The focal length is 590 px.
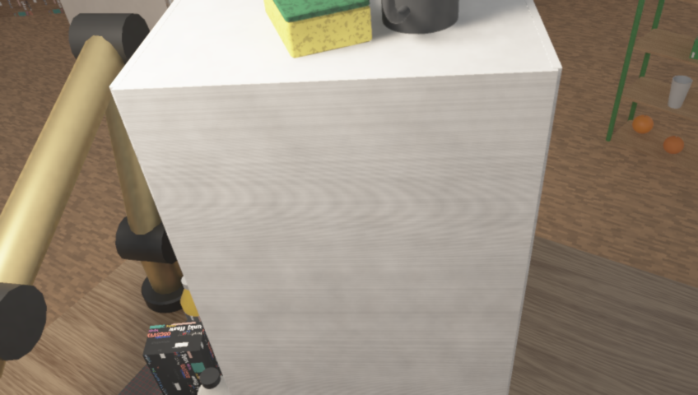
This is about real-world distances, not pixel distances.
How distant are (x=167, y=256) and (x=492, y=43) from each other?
0.82 metres

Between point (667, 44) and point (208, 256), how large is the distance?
2221 millimetres

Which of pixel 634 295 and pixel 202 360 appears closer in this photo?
pixel 202 360

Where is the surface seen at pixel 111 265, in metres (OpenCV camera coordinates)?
(-0.894, 0.256, 2.208)

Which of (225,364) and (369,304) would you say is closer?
(369,304)

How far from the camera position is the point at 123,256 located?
112.5 centimetres

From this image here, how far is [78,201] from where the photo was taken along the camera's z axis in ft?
8.29

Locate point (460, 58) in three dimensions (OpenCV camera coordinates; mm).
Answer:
(89, -111, 468)

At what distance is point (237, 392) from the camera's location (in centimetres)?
76.6

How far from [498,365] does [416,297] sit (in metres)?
0.15

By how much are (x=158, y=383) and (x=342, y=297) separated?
50.1 cm

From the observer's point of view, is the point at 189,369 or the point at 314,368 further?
the point at 189,369

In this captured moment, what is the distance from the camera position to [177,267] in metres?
1.19

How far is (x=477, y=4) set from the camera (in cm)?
54.4

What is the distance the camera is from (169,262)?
1.12 m

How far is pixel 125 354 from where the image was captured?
3.716 feet

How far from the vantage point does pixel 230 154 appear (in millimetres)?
512
